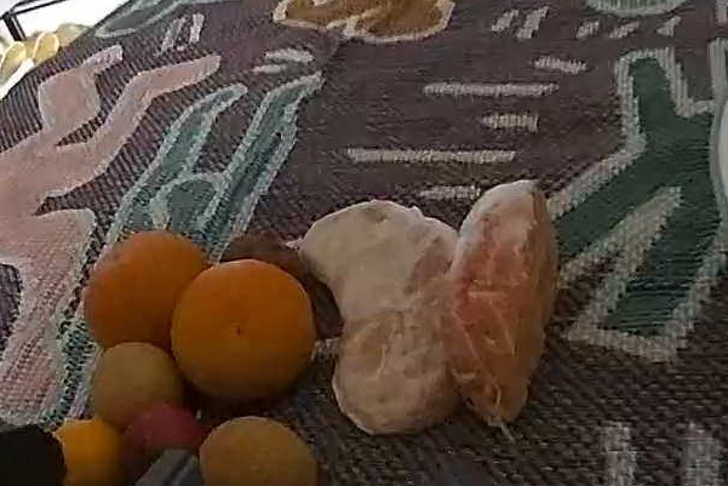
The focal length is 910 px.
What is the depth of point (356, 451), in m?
0.219
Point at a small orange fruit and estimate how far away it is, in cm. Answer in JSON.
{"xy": [244, 316], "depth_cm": 23.5}
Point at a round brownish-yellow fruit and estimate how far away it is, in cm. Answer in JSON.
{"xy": [258, 470], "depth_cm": 20.3}
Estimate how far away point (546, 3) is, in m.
0.372
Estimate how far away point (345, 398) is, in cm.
22.5
